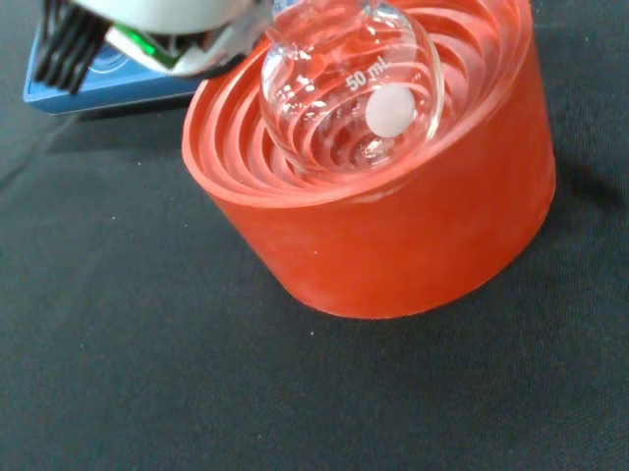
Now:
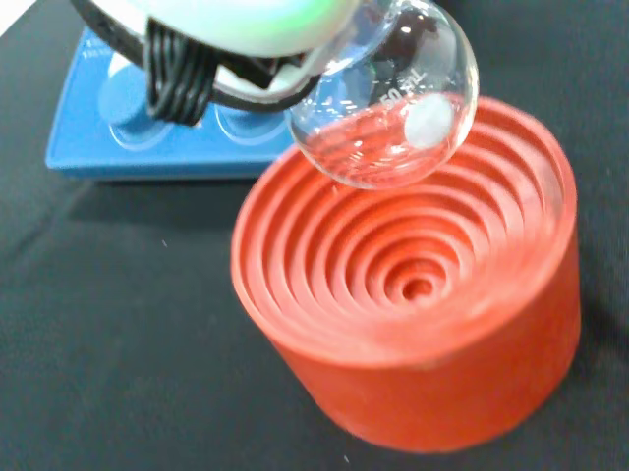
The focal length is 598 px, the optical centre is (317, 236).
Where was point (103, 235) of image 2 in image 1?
[81, 163]
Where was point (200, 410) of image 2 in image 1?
[171, 307]
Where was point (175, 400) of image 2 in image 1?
[146, 301]
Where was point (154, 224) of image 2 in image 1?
[130, 147]
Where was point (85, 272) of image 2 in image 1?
[63, 198]
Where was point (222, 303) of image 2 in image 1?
[194, 210]
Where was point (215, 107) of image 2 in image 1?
hidden
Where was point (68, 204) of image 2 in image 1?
[48, 141]
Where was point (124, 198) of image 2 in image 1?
[102, 128]
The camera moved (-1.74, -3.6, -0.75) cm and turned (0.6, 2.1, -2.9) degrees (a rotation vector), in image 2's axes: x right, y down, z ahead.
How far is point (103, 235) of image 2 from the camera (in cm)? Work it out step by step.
Same point in image 1: (81, 163)
Lens distortion: small
Corrected for the turn = (81, 163) rotated by (-0.6, -2.1, 2.9) degrees = (60, 156)
Parallax in y = 156 - 235 = -79 px
Pixels from centre = 156 - 236 = -80 px
Depth = (focal length * move down - pixels from centre * move ahead) / parallax = (598 * (-3.6) - (-80) * (-0.75)) / (-79) = (-2152.8 - 60) / (-79) = -2212.8 / (-79) = 28.0 cm
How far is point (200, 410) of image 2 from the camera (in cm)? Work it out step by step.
Same point in image 1: (171, 307)
Lens distortion: small
Corrected for the turn = (171, 307) rotated by (-0.6, -2.1, 2.9) degrees = (144, 306)
Parallax in y = 306 - 410 = -104 px
Pixels from centre = 306 - 236 = 70 px
Depth = (focal length * move down - pixels from centre * move ahead) / parallax = (598 * (-3.6) - 70 * (-0.75)) / (-104) = (-2152.8 - (-52.5)) / (-104) = -2100.3 / (-104) = 20.2 cm
